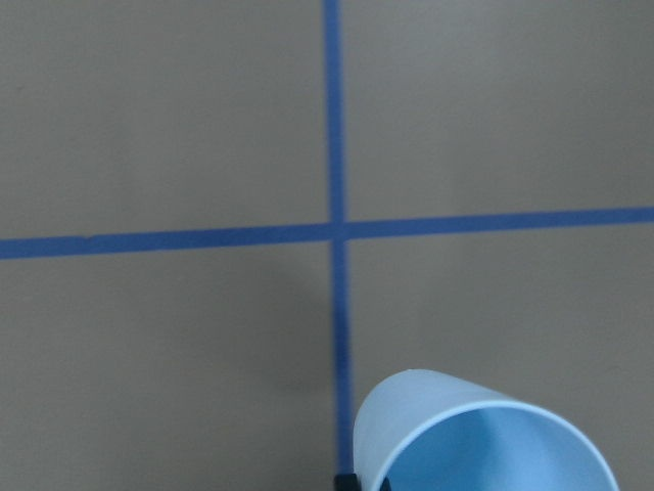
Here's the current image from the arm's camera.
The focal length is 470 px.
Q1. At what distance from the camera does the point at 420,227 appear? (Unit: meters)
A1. ~0.283m

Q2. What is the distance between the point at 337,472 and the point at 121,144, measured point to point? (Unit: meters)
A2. ~0.219m

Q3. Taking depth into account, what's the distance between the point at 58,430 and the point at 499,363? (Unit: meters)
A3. ~0.252m

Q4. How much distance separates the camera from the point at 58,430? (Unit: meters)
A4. ~0.250m

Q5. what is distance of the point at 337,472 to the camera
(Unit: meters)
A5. ~0.273m

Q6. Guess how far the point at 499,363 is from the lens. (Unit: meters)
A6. ~0.290m

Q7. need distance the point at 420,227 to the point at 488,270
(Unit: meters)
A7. ~0.051m

